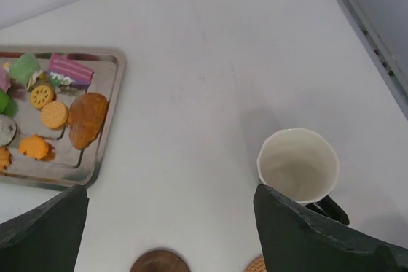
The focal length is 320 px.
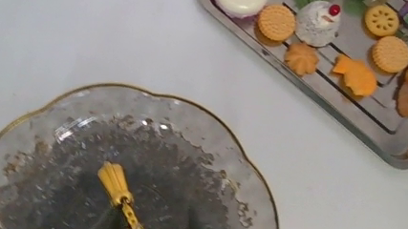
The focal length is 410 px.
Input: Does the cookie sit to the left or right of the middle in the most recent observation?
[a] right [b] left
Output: [a] right
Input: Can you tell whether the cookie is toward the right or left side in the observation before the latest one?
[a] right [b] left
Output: [b] left
